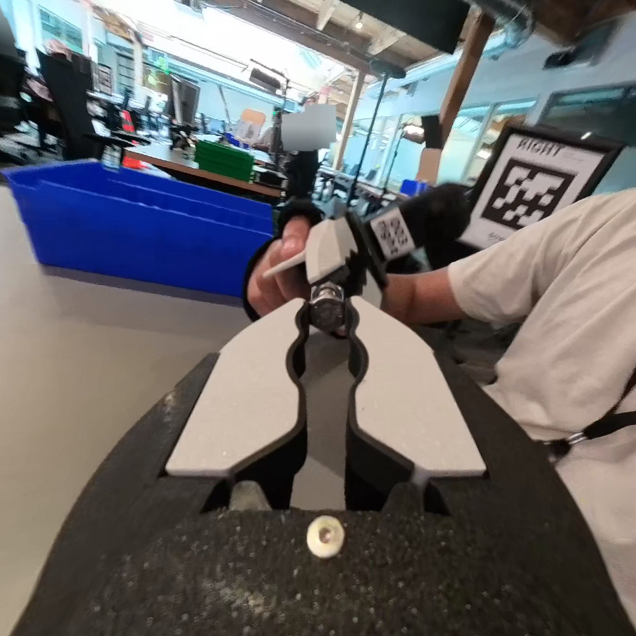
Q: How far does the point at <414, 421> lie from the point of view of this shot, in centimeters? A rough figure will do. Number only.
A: 7
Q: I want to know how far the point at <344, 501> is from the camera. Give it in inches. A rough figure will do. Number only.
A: 9
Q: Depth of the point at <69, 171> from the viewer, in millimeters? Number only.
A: 440
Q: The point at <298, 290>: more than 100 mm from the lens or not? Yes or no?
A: Yes.
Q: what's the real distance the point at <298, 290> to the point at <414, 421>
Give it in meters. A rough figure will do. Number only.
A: 0.17
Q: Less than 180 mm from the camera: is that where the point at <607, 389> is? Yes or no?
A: No.
